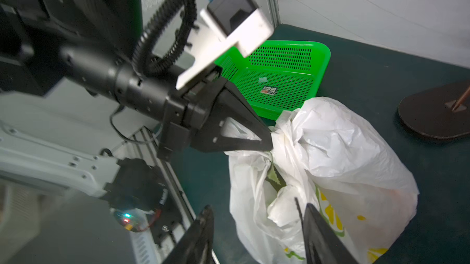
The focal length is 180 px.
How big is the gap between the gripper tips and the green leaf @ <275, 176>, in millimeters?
It measures 105 mm.

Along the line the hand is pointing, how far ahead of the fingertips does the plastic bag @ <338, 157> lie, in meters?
0.078 m in the pointing direction.

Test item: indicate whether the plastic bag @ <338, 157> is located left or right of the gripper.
I'd say right.

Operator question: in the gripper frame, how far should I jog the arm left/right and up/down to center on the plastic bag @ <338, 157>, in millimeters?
It's 81 mm right and 26 mm down in the gripper's frame.

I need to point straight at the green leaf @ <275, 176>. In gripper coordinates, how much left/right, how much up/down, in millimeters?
Aligning the claw with the green leaf @ <275, 176> in the tool frame takes 20 mm right and 57 mm down.

